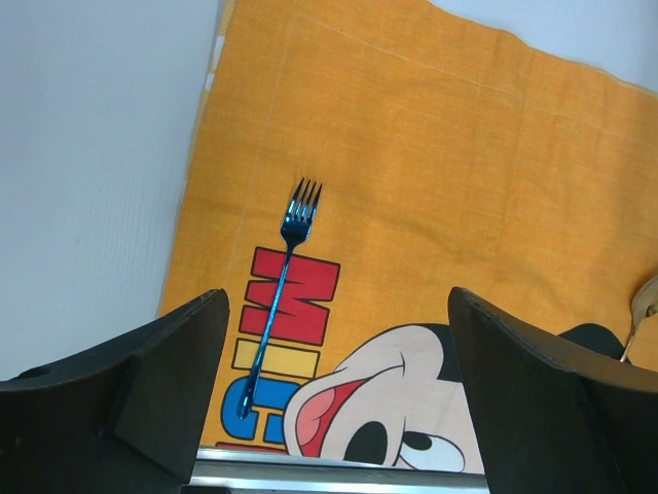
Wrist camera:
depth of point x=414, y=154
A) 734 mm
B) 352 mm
B
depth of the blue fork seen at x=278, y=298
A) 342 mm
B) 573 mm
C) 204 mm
A
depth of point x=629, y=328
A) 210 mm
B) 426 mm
B
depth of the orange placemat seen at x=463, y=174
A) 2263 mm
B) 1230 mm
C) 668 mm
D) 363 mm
D
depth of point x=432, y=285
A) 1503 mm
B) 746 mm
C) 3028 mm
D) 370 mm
D
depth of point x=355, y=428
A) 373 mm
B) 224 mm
A
